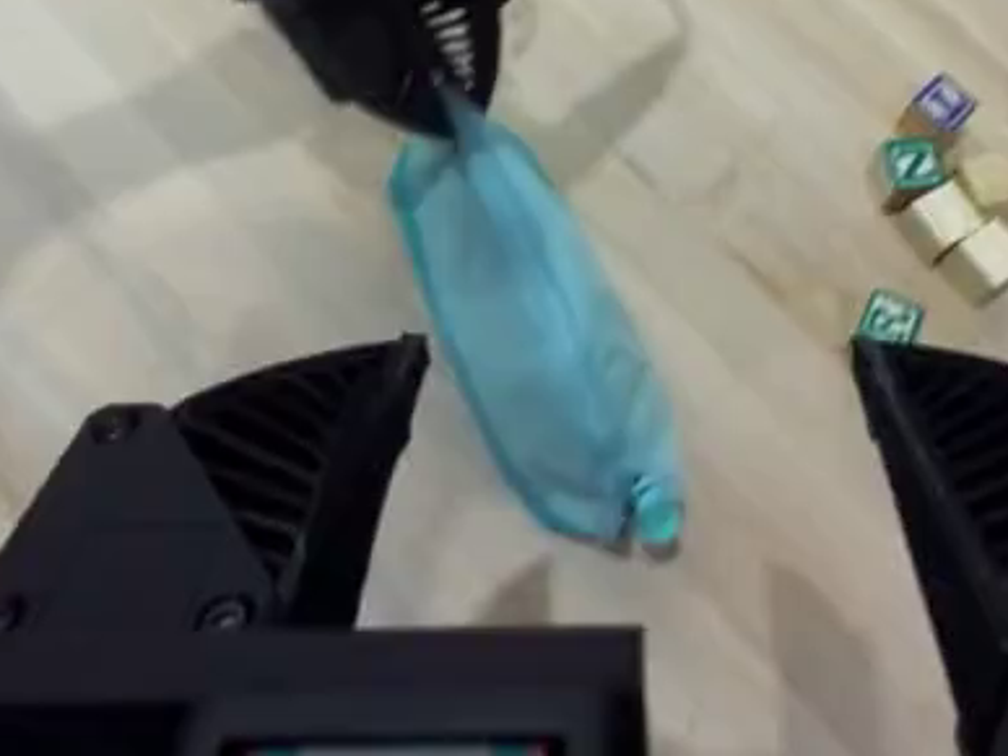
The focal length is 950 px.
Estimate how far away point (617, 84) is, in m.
0.553
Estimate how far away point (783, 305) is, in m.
0.512
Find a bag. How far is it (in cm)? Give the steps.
Position in the image: (536, 331)
Edge pixels: (448, 141), (628, 534)
Span in pixels = sqrt((628 - 448)^2 + (534 - 141)^2) = 432 px
Actual span ≈ 20.5 cm
Depth = focal length * actual span / span in pixels = 950 * 20.5 / 432 = 45.1 cm
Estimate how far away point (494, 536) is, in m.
0.454
